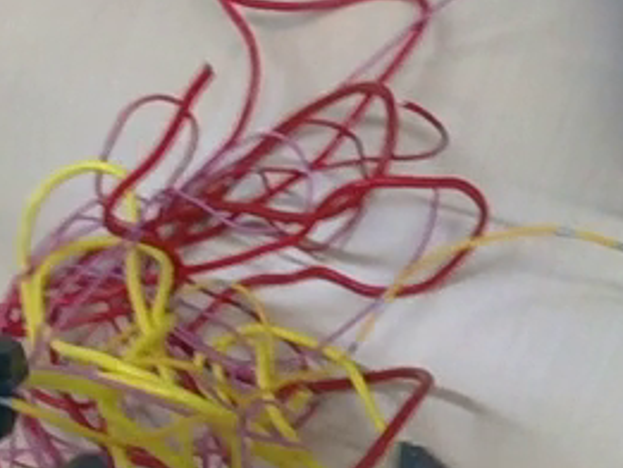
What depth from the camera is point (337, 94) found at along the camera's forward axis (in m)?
0.282

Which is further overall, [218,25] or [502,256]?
[218,25]

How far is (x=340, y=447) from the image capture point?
0.865ft

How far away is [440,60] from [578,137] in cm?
4.6

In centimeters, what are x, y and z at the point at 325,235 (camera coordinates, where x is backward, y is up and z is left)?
(-28.0, -0.1, -0.4)

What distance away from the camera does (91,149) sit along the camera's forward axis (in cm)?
31.2

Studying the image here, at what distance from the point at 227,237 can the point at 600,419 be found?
0.394ft

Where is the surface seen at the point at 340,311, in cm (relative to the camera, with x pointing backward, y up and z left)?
(-27.4, -2.3, -0.8)

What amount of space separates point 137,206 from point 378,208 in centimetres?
7.7

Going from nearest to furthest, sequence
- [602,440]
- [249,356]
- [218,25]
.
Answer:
[602,440]
[249,356]
[218,25]

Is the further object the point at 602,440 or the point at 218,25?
the point at 218,25

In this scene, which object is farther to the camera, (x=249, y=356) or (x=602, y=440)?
(x=249, y=356)

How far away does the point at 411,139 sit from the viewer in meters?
0.280

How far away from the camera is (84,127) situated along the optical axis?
12.40 inches

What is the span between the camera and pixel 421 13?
28.8 cm

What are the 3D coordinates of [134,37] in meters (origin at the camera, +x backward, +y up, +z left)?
(-0.317, 0.064, 0.058)

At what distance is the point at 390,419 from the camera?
0.847 feet

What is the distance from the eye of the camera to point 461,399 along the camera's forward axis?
0.257 m

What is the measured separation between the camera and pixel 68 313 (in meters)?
0.289

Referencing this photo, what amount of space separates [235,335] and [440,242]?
0.216 feet

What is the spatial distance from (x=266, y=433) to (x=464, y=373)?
0.190ft

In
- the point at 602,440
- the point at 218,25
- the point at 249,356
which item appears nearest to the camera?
the point at 602,440

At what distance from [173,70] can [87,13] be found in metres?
0.041
